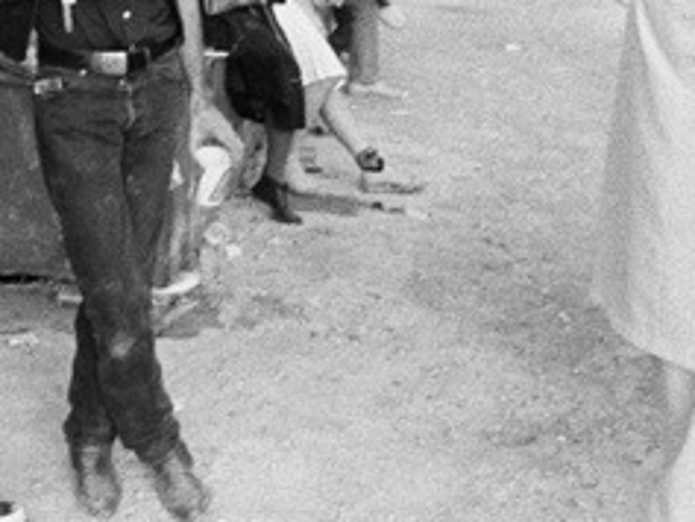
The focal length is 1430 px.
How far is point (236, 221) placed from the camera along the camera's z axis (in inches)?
253

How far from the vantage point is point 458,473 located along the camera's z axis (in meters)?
4.15

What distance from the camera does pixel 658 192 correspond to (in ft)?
7.95

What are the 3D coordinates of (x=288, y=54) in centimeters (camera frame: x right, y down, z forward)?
(-25, -90, 621)

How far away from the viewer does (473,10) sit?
14064 mm

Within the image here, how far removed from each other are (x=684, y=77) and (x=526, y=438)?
222 centimetres

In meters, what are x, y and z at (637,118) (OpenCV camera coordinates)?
(0.48, -0.24, 2.47)

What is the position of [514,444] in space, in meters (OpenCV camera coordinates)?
(0.48, 0.53, 4.37)

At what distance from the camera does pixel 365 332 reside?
5201 mm

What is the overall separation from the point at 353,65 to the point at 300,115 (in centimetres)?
327

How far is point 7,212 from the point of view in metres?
5.17

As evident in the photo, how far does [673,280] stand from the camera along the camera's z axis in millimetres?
2441

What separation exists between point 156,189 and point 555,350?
1936 mm

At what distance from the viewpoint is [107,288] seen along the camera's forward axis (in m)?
3.57

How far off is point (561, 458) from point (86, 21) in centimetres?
189

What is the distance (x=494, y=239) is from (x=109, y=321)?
3114mm

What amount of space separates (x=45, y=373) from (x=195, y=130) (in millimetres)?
957

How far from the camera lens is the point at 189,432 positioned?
14.0 feet
